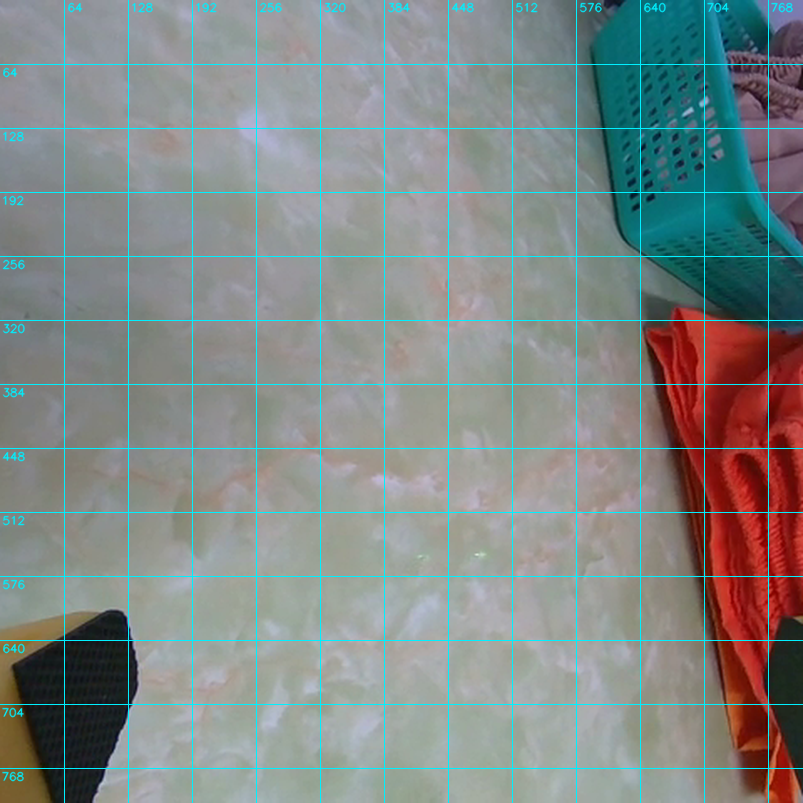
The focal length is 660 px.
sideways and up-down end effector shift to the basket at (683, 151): 15.6 centimeters right, 0.4 centimeters up
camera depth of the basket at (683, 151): 44.3 centimeters
